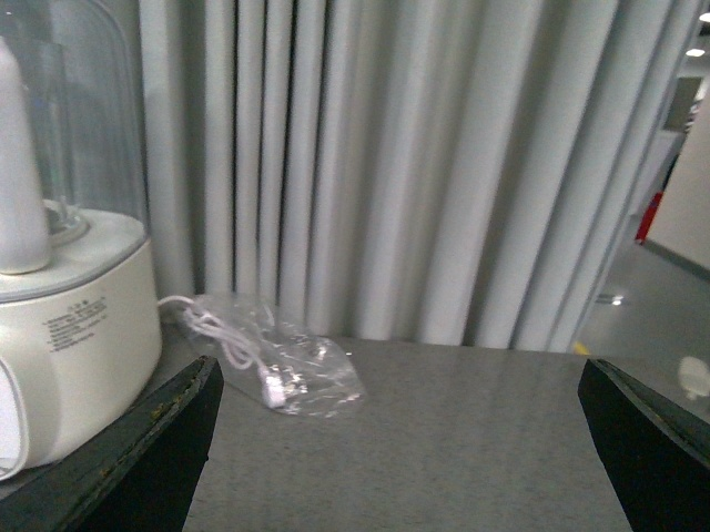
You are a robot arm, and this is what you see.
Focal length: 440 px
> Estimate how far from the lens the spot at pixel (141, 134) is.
about 52.2 centimetres
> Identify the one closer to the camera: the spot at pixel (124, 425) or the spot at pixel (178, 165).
the spot at pixel (124, 425)
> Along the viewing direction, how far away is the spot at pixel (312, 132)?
about 52.9 centimetres
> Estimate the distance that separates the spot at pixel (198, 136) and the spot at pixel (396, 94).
about 24.8 centimetres
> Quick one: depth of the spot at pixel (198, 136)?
about 53.7 centimetres
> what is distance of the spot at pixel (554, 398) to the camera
about 58.8 centimetres
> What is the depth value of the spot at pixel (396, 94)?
about 53.9 centimetres
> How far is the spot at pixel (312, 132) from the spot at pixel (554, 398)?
about 46.7 centimetres
